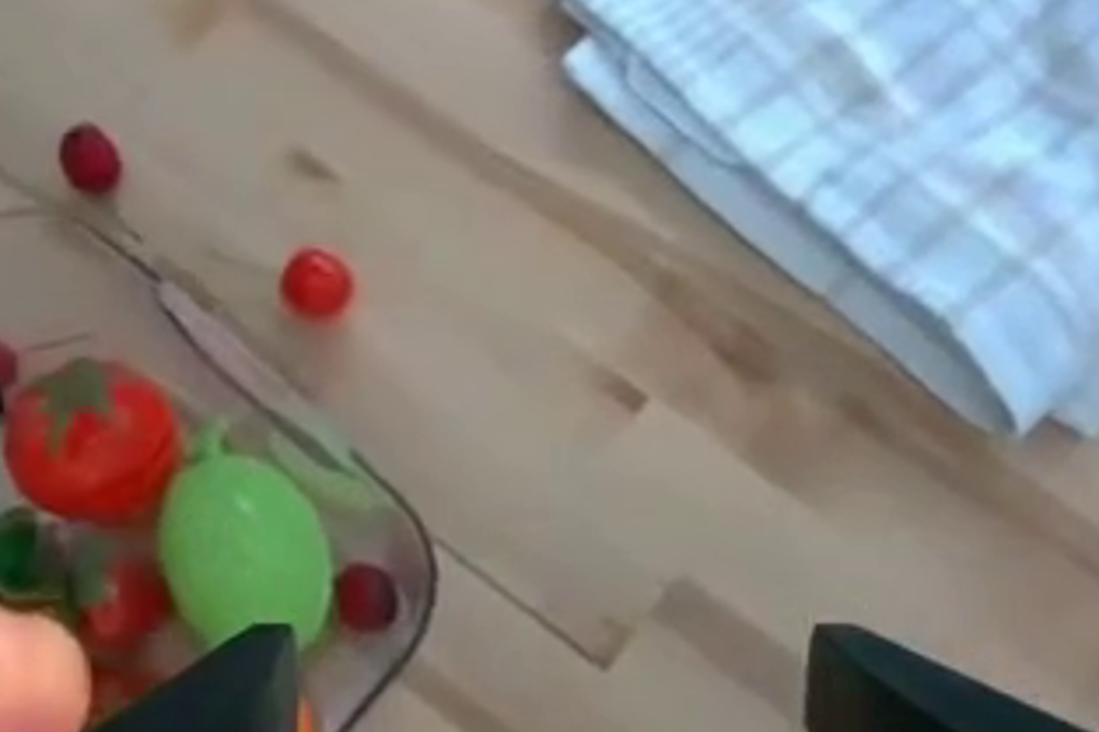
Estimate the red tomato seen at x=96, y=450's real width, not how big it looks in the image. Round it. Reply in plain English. From the image, the width of the red tomato seen at x=96, y=450 is estimated at 5 centimetres.
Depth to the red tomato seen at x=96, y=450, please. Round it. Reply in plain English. The z-distance from the camera to the red tomato seen at x=96, y=450 is 35 centimetres.
